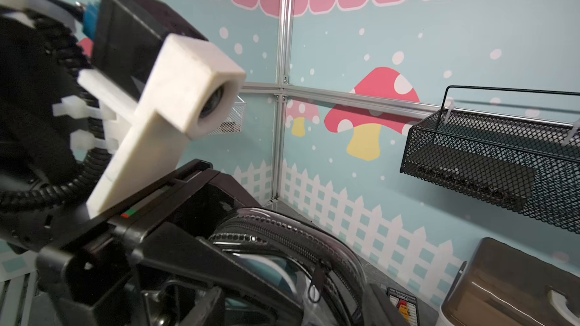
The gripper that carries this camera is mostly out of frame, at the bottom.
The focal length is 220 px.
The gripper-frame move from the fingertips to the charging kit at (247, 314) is 0.8 in to the left, 0.5 in down and 0.1 in forward.
